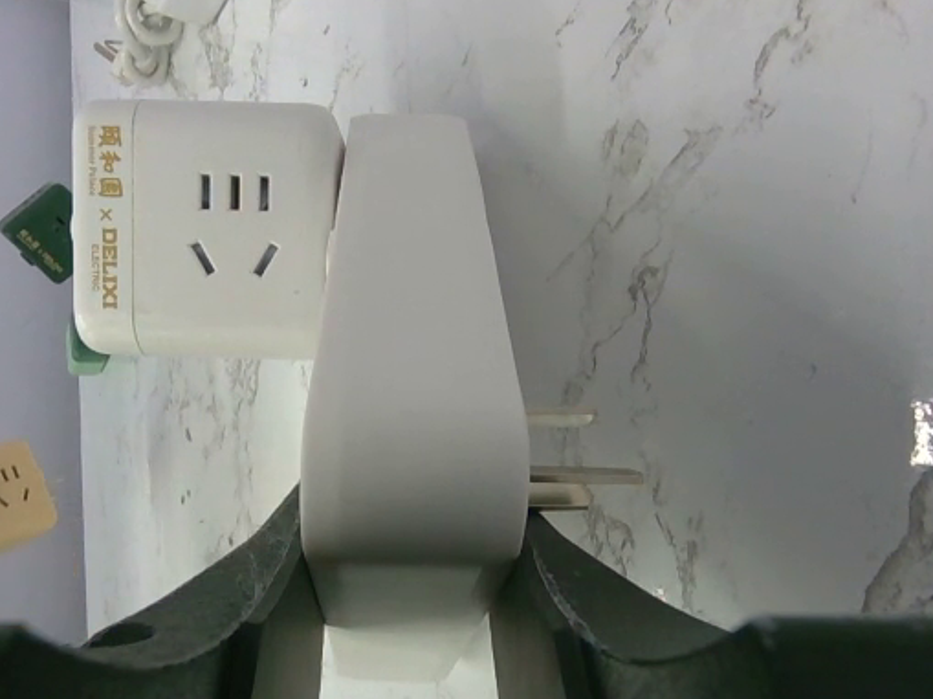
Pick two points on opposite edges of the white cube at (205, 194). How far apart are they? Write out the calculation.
Actual size ≈ 5.5 cm
Opposite edges: (201, 355), (208, 104)
Apparent size = √((208 - 201)² + (355 - 104)²) = 251 px
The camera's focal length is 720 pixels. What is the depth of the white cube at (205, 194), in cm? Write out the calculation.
Depth = focal length · actual size / apparent size = 720 · 5.5 / 251 = 15.8 cm
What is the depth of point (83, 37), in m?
0.655
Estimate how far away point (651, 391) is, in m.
0.151
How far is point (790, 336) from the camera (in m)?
0.127
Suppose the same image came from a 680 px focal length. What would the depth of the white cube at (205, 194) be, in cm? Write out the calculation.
Depth = focal length · actual size / apparent size = 680 · 5.5 / 251 = 14.9 cm
